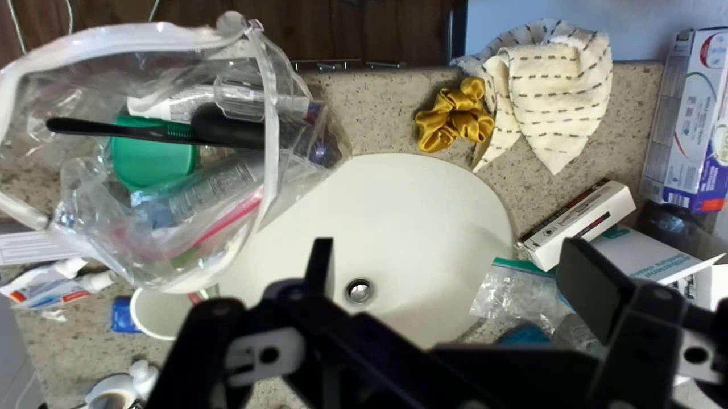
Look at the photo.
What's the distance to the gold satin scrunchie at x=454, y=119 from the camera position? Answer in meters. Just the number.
0.498
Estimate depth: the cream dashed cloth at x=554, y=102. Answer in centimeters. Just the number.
48.6
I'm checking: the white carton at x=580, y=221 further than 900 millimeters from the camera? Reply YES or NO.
NO
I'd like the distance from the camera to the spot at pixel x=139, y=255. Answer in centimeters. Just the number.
38.0
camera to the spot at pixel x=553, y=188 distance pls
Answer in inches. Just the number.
23.1
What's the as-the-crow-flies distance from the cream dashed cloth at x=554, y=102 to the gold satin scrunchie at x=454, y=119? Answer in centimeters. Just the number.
11.6
